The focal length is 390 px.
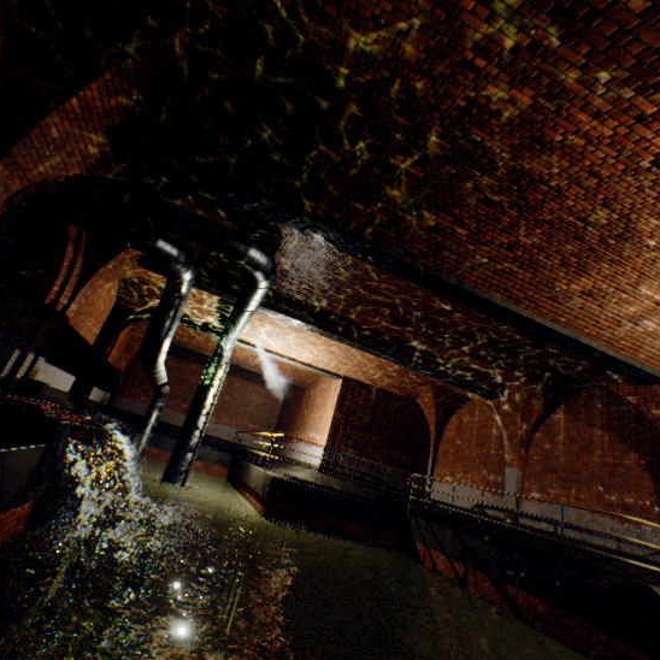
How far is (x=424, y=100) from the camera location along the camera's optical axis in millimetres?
4405

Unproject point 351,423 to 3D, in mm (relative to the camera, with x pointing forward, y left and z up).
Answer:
(16366, -863, -3841)

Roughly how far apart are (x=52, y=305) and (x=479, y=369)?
11727mm

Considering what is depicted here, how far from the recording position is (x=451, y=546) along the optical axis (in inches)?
452

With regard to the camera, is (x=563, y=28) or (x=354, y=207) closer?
(x=563, y=28)

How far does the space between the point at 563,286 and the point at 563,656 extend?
7.19 m

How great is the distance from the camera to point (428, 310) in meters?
9.50

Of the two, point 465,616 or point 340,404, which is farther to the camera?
point 340,404

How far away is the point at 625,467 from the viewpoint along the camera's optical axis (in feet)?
33.1

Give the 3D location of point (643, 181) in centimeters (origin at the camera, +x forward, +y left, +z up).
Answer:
(466, -381, 182)

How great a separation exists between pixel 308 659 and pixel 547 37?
1494 cm

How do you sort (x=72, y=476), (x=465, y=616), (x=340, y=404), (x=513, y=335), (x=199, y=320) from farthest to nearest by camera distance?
(x=340, y=404) → (x=199, y=320) → (x=465, y=616) → (x=513, y=335) → (x=72, y=476)

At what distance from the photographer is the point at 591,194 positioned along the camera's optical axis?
508 centimetres

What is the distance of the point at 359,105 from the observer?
468cm

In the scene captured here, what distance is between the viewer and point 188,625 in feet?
40.5

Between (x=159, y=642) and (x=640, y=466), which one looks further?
(x=159, y=642)

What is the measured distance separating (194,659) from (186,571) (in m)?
6.94

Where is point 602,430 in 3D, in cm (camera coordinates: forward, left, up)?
(1092, -750, -273)

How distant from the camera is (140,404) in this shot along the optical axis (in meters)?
22.6

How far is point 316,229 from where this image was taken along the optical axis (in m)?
6.63

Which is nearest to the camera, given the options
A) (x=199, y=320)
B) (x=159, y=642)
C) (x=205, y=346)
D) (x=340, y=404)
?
(x=159, y=642)

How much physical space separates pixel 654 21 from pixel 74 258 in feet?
34.4

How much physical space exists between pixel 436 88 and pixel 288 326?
397 inches
